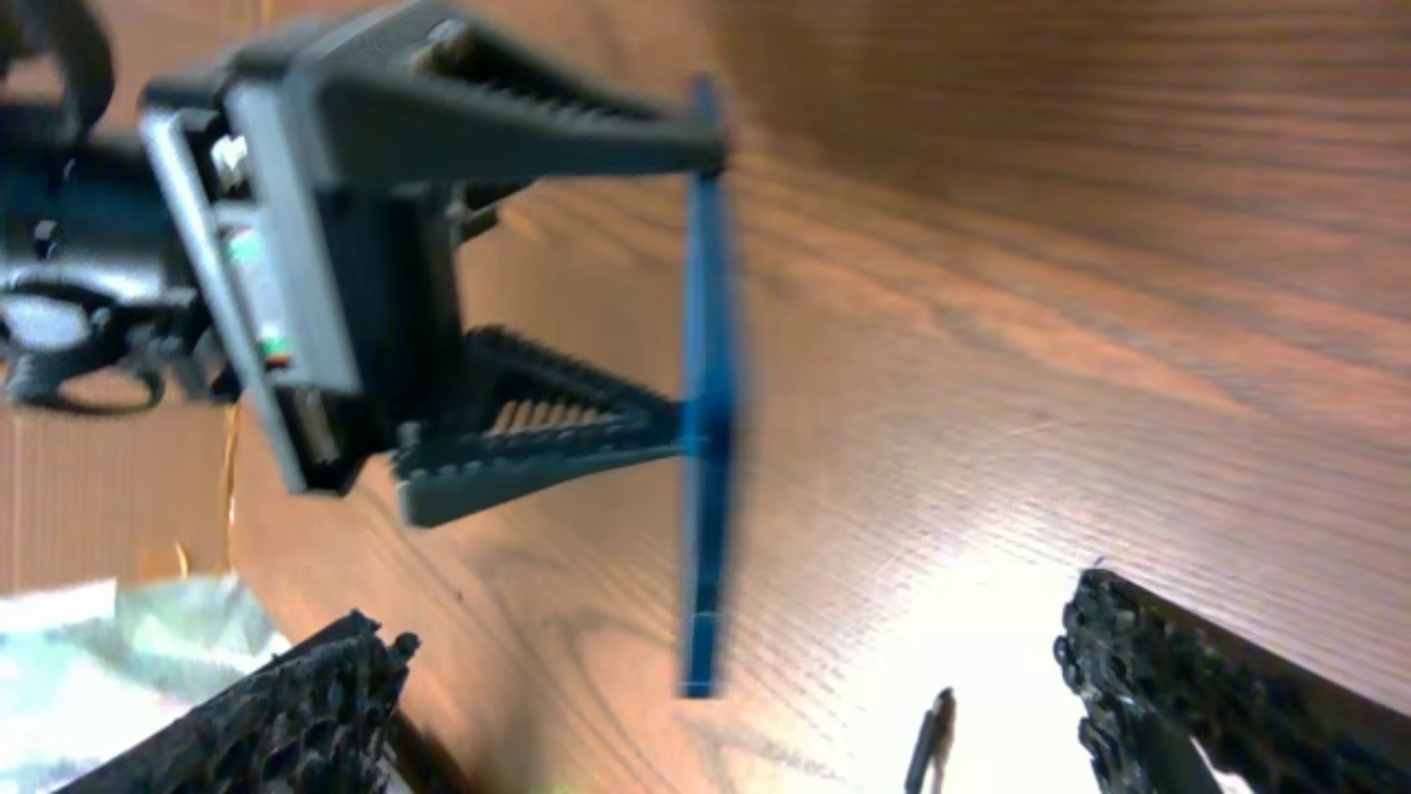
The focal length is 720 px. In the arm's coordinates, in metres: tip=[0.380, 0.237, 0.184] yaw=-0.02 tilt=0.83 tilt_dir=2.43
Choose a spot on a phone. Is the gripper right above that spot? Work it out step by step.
Phone: at (706, 378)
Where the gripper would land: (1068, 525)
Error right in the image: about -0.002 m
Error up in the image: about 0.038 m
Image right, in the arm's axes = (cos(yaw), sin(yaw)) = (cos(-0.02), sin(-0.02)) = (1.000, -0.020)
Image up, in the arm's axes = (-sin(yaw), cos(yaw)) = (0.020, 1.000)
Move = error right * image right + error up * image up = -0.002 * (1.000, -0.020) + 0.038 * (0.020, 1.000) = (-0.001, 0.038) m
Goal = tip + move = (0.380, 0.237) + (-0.001, 0.038) = (0.379, 0.275) m
Distance to move = sqrt((-0.001)^2 + 0.038^2) = 0.038 m
Lined up (within 0.02 m)? 0.038 >= 0.02, so no
